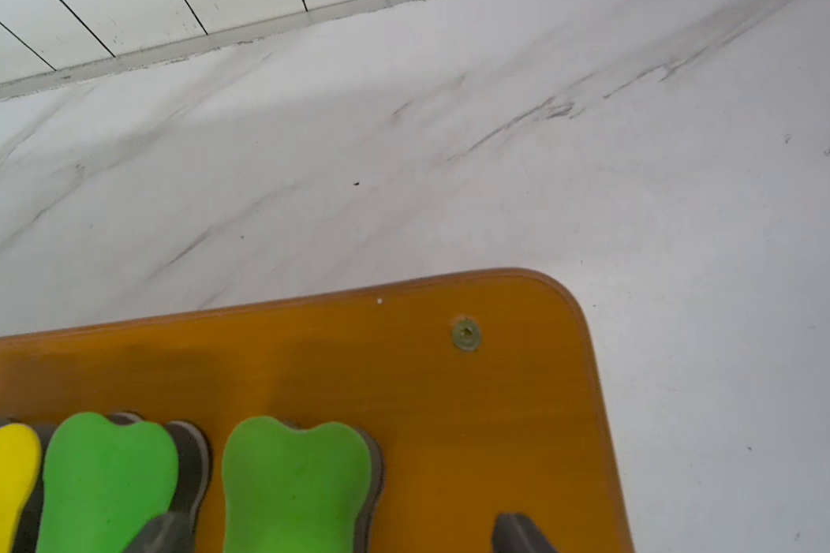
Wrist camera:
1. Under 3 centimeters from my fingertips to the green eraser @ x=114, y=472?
no
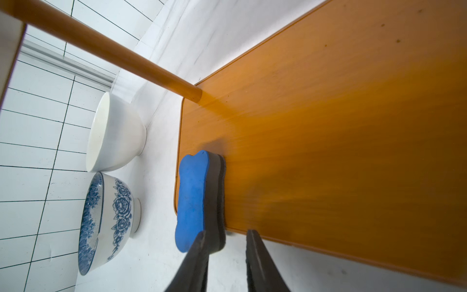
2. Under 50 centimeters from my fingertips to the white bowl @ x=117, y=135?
yes
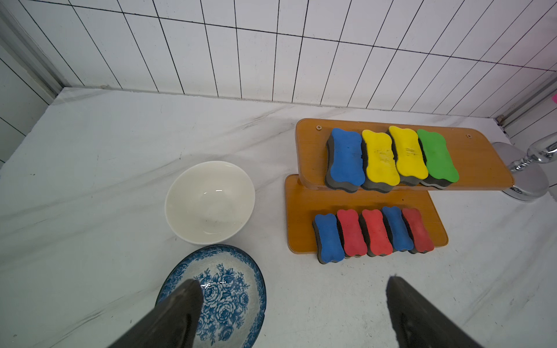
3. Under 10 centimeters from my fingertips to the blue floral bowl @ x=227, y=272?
no
